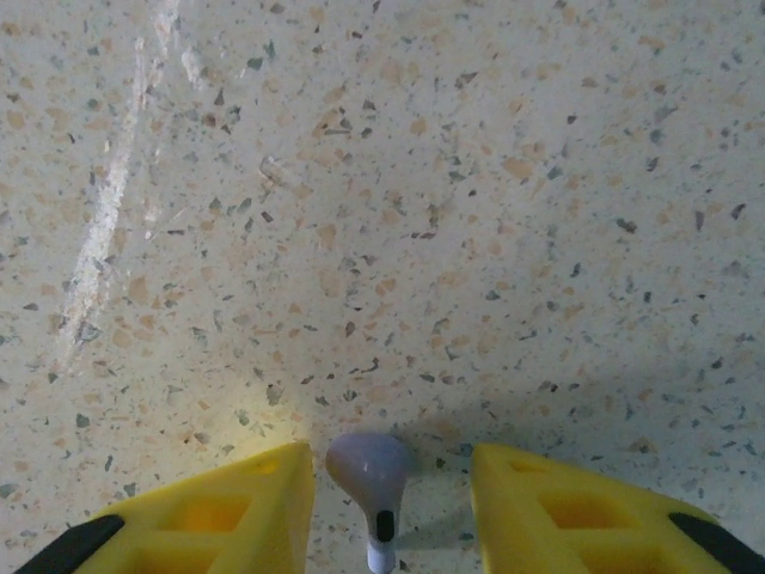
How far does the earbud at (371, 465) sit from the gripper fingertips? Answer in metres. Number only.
0.008
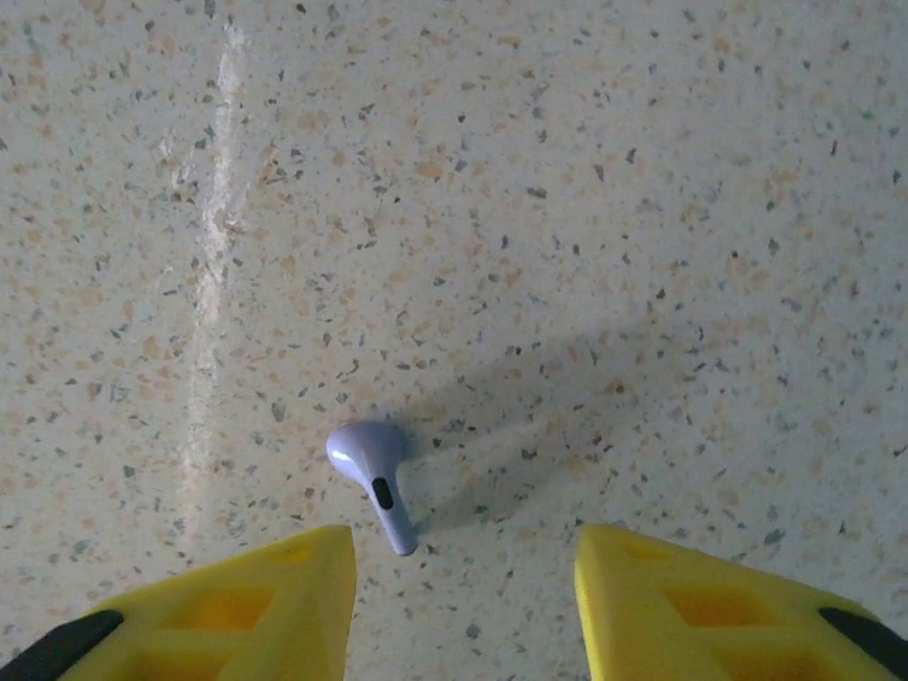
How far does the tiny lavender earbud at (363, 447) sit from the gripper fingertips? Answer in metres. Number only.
0.034
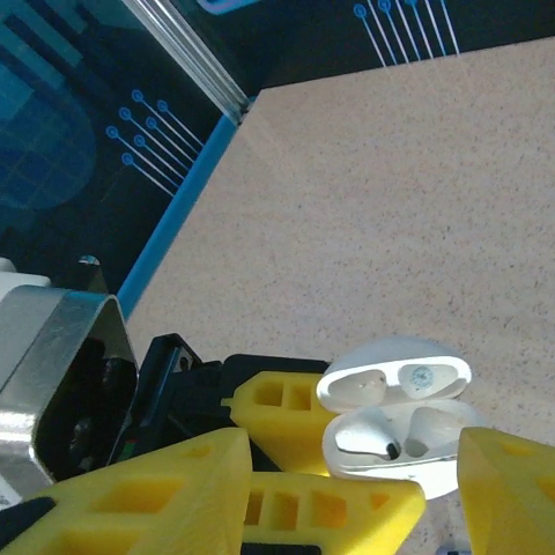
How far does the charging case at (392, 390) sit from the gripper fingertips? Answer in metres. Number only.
0.051
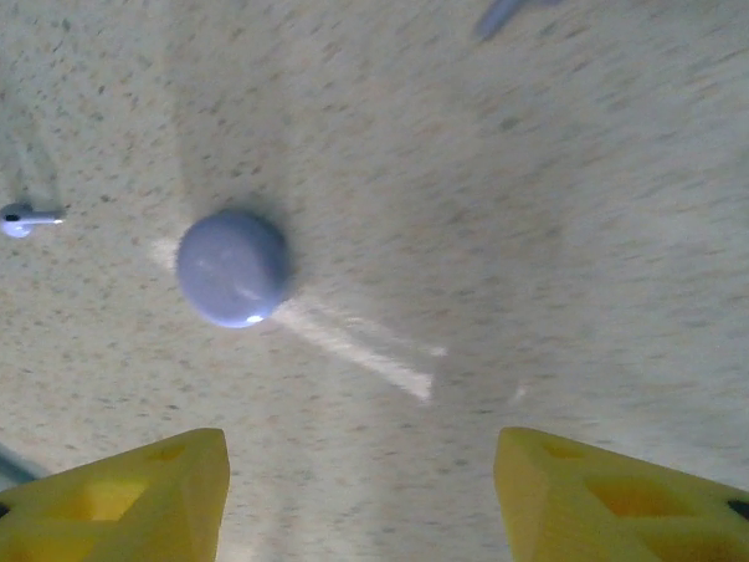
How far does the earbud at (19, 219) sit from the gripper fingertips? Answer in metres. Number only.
0.221
